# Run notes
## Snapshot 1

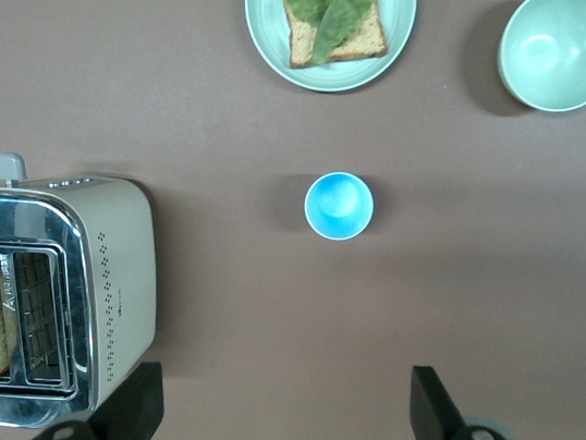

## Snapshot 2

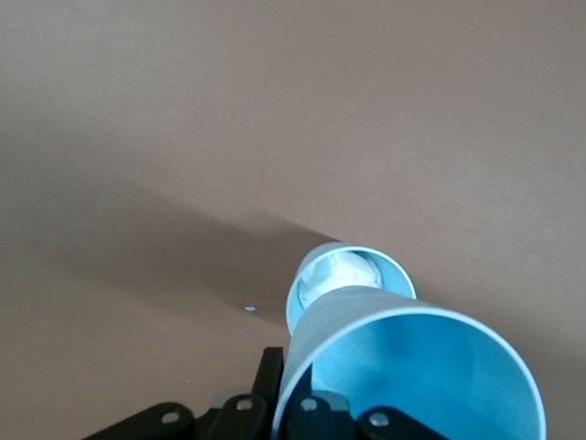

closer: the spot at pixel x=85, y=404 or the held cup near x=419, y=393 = held cup near x=419, y=393
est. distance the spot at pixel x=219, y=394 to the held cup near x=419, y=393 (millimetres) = 192
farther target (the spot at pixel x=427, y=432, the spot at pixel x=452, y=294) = spot at pixel x=452, y=294
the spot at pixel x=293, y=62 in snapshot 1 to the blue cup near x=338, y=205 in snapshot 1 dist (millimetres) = 184
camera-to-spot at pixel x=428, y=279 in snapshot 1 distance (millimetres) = 566
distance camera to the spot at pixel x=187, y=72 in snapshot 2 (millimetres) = 303
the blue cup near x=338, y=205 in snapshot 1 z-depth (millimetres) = 550
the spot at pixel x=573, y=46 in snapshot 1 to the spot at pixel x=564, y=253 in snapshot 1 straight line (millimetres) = 260
